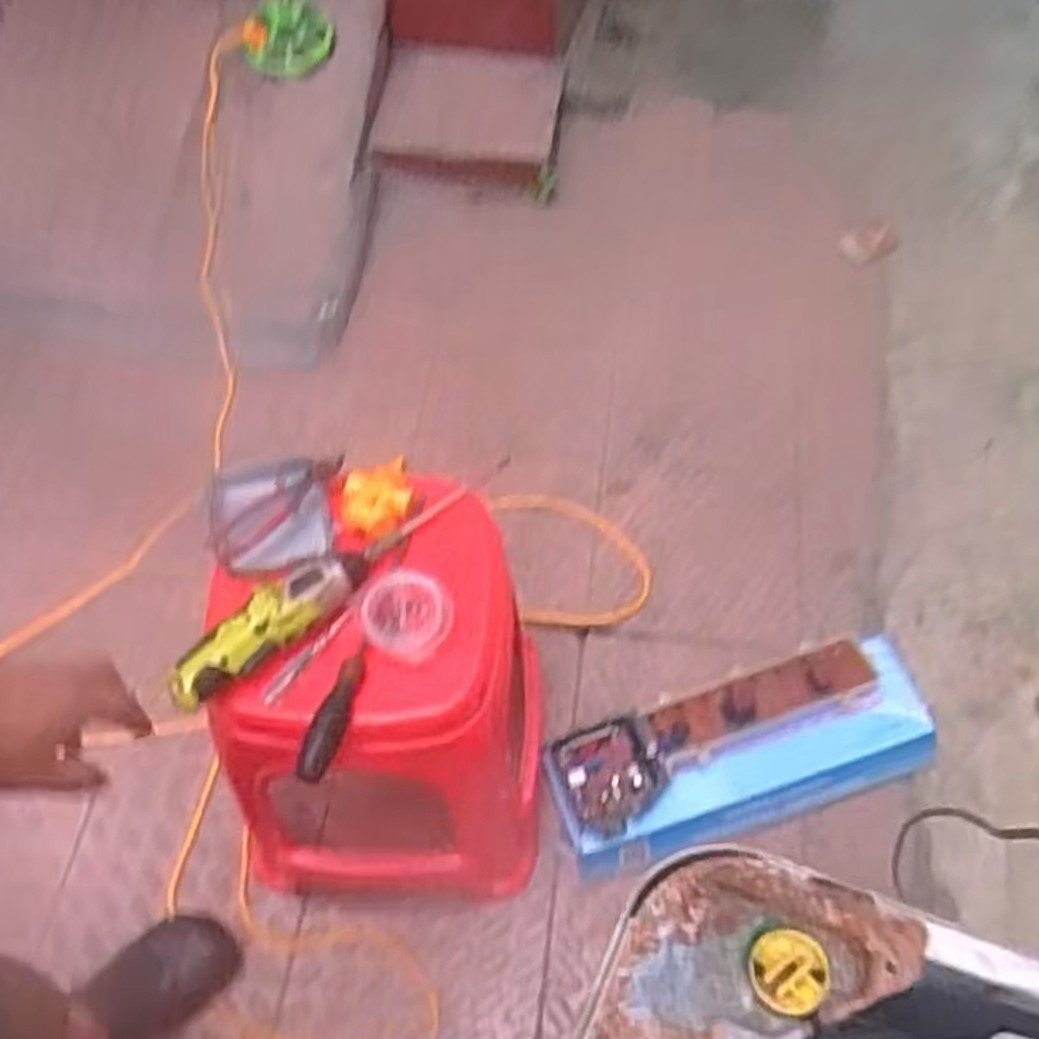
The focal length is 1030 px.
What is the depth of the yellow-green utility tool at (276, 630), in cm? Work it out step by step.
Edge pixels: (170, 689), (363, 552)
Physical span across the line of sight: about 21.2 cm
Span in the image = sqrt((363 - 170)^2 + (689 - 552)^2) = 237 px
Distance from the camera = focal length * physical span / span in the image = 1030 * 21.2 / 237 = 92.1 cm
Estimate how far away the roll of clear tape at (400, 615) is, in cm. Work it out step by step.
Edge pixels: (358, 615), (453, 615)
Physical span across the line of sight: about 8.6 cm
Span in the image = 453 - 358 = 95 px
Distance from the camera = focal length * physical span / span in the image = 1030 * 8.6 / 95 = 93.2 cm
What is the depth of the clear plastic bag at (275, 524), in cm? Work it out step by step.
Edge pixels: (209, 516), (331, 516)
Physical span across the line of sight: about 11.8 cm
Span in the image = 331 - 209 = 122 px
Distance from the camera = focal length * physical span / span in the image = 1030 * 11.8 / 122 = 99.6 cm
